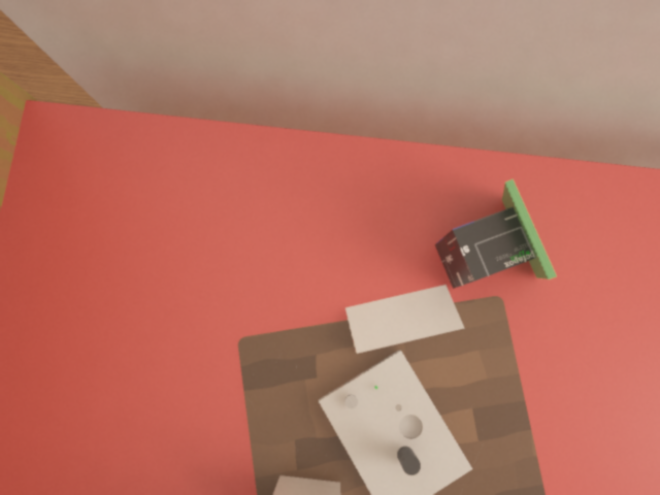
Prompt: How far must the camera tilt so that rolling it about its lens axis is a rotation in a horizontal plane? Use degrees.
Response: 9 degrees.

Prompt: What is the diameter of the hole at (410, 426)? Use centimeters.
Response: 3.1 centimeters.

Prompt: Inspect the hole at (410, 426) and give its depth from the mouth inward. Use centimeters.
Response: 0.9 centimeters.

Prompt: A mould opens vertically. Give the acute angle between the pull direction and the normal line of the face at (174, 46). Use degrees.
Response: 90 degrees.

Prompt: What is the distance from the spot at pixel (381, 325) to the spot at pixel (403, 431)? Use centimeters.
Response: 14.1 centimeters.

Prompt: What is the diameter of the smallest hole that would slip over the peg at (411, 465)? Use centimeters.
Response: 2.2 centimeters.

